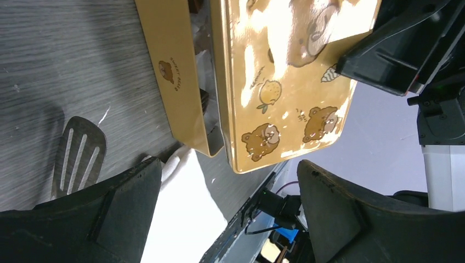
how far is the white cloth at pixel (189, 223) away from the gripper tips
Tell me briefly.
I estimate 21.1 centimeters.
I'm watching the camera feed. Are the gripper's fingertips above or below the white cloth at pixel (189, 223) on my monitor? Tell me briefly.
In the image, the gripper's fingertips are above the white cloth at pixel (189, 223).
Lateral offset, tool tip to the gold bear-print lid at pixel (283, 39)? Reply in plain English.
3.4 centimeters right to line up with the gold bear-print lid.
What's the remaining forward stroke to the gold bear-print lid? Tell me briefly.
Around 5.8 centimeters to go.
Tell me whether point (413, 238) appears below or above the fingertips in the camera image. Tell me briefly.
Point (413, 238) appears below the fingertips in the camera image.
